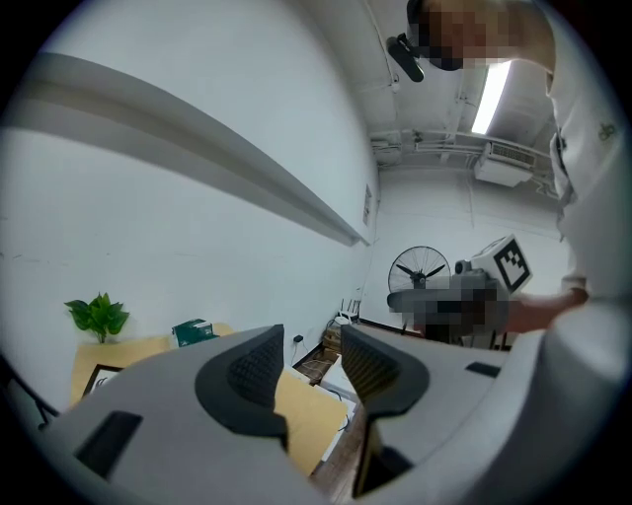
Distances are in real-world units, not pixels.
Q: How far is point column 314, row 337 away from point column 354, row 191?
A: Straight line: 65.5 inches.
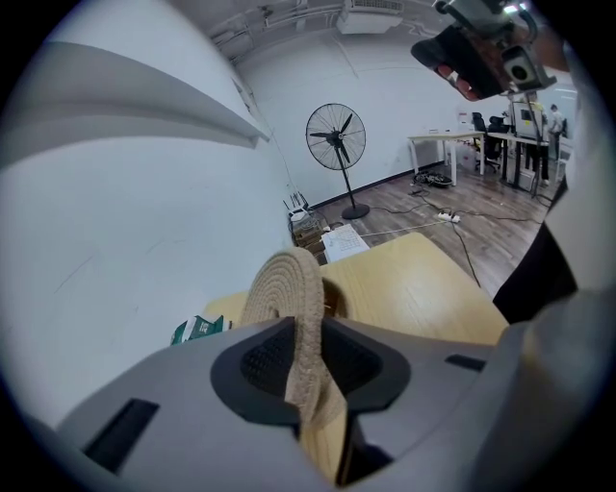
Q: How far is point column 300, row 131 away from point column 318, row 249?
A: Straight line: 82.8 inches.
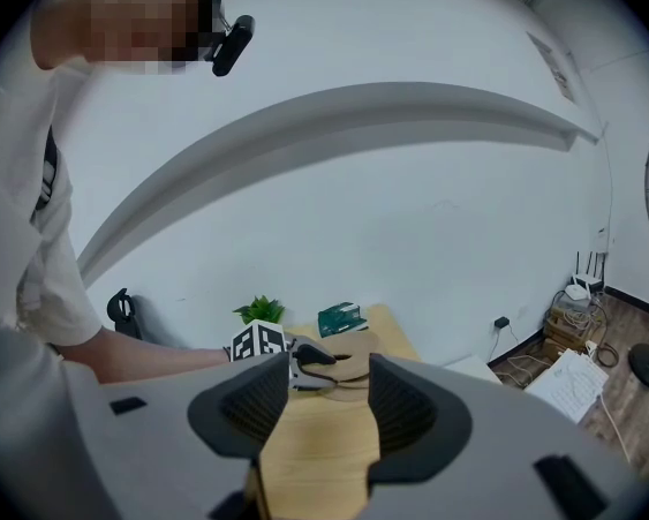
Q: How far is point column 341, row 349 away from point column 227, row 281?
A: Straight line: 22.3 inches.
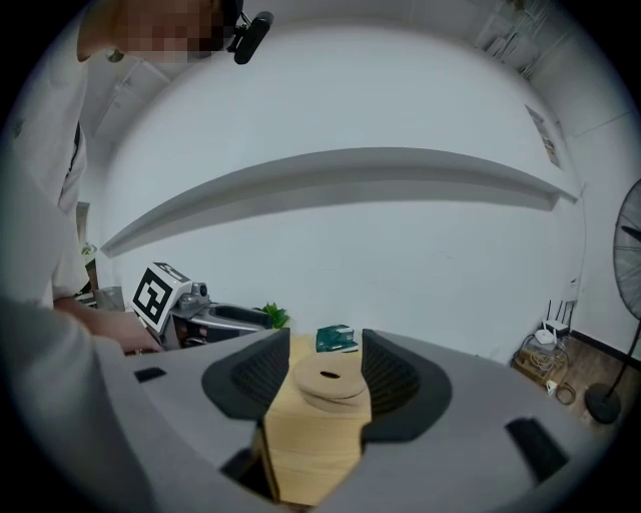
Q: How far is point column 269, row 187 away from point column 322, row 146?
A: Straight line: 13.1 inches.
